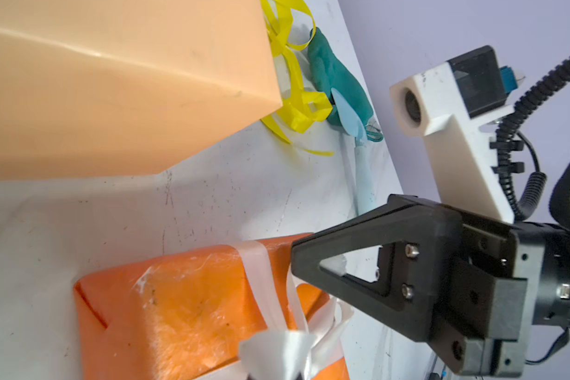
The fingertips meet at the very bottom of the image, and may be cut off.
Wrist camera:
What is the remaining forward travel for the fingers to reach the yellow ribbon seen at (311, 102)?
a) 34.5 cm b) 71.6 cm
a
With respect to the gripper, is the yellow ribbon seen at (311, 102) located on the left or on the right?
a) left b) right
b
